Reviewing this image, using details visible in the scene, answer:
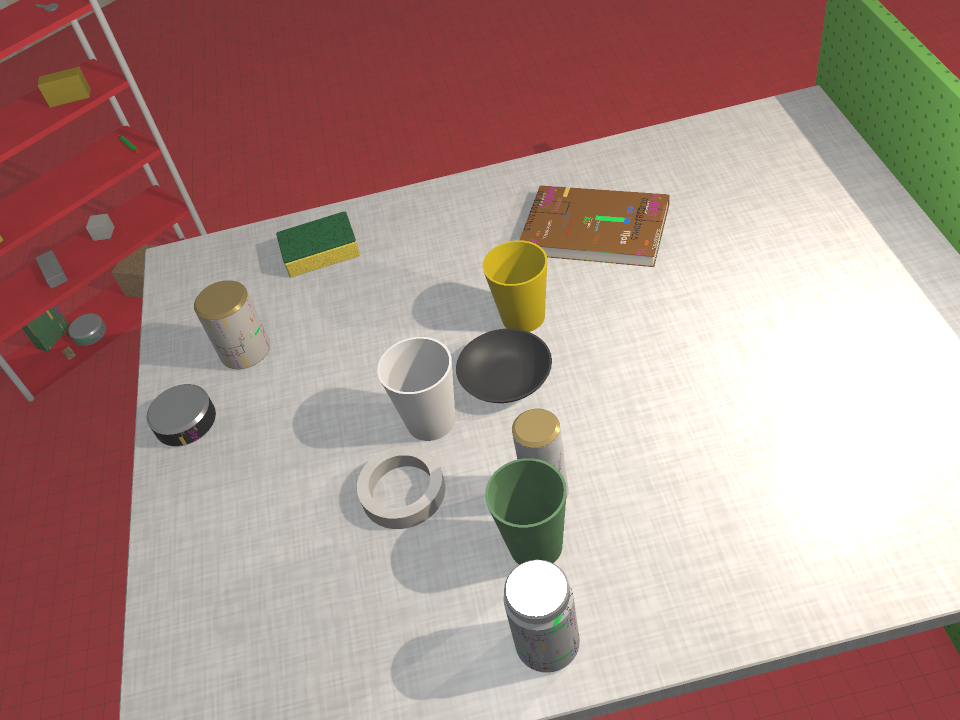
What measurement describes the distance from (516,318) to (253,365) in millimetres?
377

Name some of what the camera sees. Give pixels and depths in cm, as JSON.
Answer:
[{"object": "cup", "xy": [515, 269], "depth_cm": 131.4}, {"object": "book", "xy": [597, 224], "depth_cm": 141.0}]

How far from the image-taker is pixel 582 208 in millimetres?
1438

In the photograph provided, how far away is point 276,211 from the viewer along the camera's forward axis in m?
2.65

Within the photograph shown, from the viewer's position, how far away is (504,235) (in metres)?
1.46

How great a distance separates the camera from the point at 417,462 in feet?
3.87

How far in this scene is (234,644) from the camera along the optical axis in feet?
3.50

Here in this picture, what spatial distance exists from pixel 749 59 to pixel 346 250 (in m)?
1.83

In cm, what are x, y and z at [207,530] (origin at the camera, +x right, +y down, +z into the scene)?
(-33.5, 21.0, 117.5)

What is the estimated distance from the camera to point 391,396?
1151 millimetres

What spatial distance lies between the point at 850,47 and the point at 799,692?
3.411 feet

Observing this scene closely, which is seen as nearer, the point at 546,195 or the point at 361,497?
the point at 361,497

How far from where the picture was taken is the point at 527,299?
1258mm

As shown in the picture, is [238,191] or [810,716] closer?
[810,716]

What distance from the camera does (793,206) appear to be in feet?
4.61

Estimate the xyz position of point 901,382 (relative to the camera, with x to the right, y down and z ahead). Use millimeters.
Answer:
(517, 28, 1172)

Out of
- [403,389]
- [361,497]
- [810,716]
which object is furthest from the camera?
[810,716]

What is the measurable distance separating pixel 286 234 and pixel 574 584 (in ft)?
2.39
